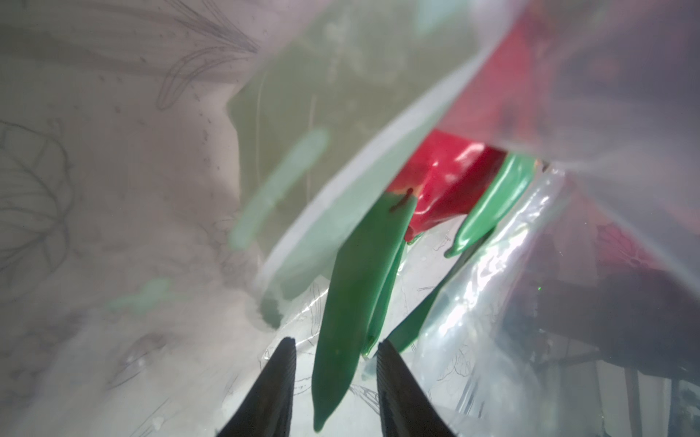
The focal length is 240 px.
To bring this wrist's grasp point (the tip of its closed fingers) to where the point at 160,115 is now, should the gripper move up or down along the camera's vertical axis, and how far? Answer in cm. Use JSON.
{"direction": "up", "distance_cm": 9.3}

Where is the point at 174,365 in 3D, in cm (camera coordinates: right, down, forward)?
(-7.7, 6.7, 11.5)

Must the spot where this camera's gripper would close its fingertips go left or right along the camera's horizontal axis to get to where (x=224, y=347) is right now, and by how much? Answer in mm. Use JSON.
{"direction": "left", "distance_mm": 59}

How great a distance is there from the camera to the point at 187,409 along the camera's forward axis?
0.12 m

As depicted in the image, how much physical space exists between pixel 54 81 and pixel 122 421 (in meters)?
0.13

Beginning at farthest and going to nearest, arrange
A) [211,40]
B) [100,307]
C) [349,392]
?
[349,392], [211,40], [100,307]

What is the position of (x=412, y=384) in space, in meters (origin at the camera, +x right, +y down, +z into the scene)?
(0.021, 0.046, 0.071)

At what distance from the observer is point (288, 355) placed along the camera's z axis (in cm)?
8.0

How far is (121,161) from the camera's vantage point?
10.5 cm

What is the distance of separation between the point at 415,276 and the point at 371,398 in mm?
95

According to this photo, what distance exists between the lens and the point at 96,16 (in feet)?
0.33

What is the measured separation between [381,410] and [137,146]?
0.463 feet

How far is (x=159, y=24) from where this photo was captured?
0.11 m

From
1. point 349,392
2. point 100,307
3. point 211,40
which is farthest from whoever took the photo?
point 349,392

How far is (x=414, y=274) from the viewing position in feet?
0.70

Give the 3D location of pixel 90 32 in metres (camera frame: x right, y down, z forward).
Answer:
(-0.101, -0.070, 0.100)

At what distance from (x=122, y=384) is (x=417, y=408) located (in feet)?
0.40

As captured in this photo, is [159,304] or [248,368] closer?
[159,304]

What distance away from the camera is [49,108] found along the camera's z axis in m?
0.09

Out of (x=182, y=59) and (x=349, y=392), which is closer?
(x=182, y=59)

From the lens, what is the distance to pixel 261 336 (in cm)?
13.8

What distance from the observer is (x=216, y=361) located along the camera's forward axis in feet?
0.41

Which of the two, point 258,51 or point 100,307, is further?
point 258,51

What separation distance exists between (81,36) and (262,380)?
14.1 centimetres

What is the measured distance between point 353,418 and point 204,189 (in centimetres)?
17.5

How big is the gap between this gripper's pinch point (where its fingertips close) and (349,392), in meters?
0.10

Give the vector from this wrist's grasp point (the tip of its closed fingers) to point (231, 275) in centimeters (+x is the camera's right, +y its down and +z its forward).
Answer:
(-5.6, -2.0, 3.5)
